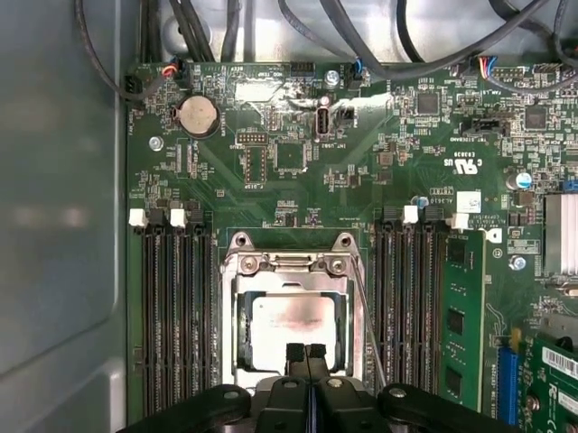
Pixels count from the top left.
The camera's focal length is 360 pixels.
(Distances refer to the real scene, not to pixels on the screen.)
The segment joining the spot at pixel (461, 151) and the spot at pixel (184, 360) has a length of 187 mm.
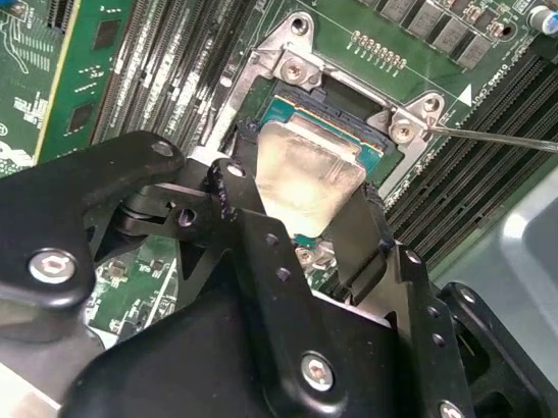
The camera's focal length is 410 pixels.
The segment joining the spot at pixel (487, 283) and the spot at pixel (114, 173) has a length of 157 mm.
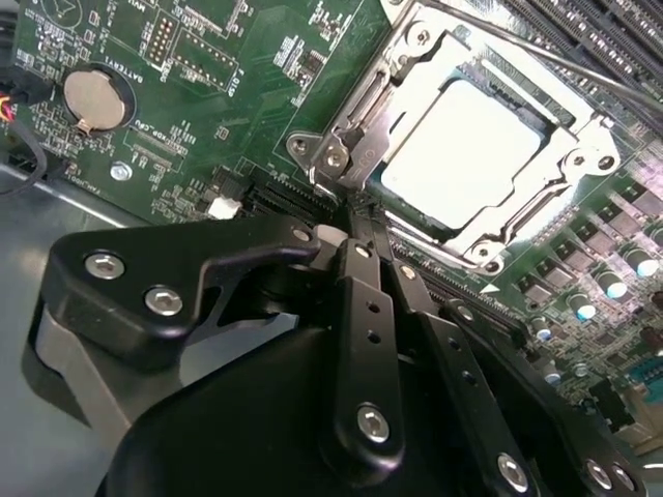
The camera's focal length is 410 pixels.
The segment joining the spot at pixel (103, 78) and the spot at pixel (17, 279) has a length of 78 mm.
